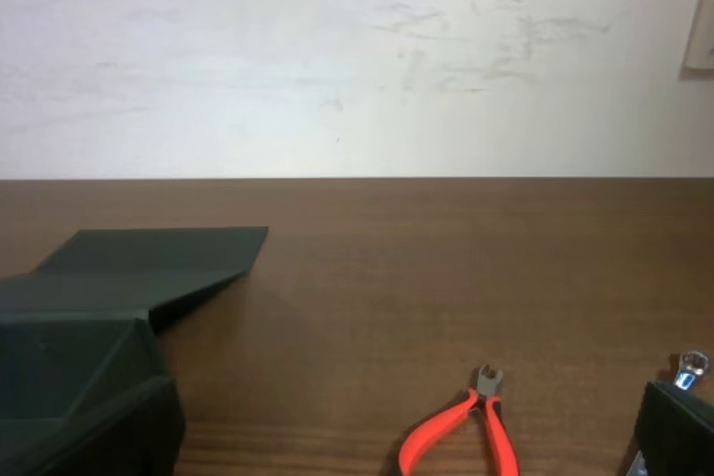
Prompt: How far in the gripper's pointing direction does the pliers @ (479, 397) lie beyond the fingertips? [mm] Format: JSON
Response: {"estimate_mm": 161}

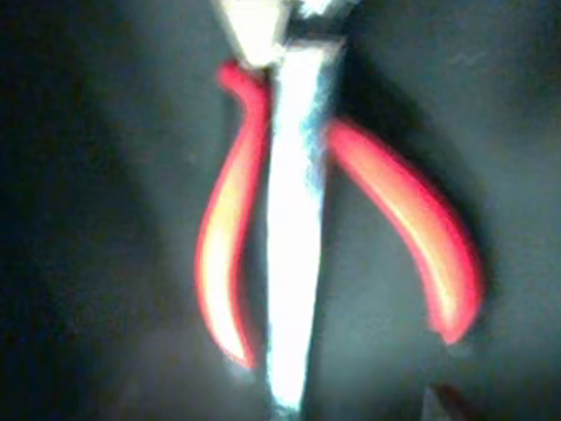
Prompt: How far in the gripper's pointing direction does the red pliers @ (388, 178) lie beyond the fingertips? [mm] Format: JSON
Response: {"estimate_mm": 48}

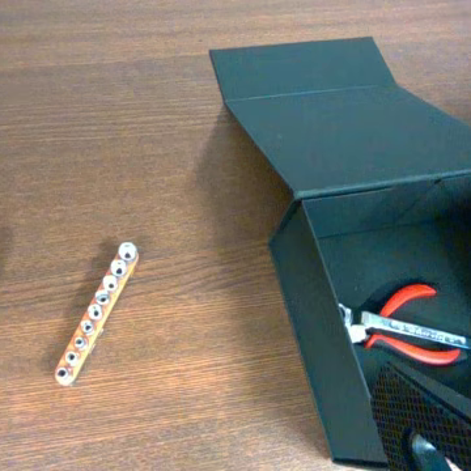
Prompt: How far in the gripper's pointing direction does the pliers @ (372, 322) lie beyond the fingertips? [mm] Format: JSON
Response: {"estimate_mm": 206}

